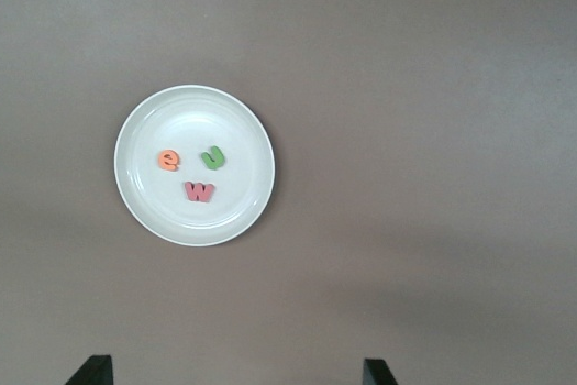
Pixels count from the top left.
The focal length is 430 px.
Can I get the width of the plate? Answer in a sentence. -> The real width of the plate is roughly 197 millimeters.
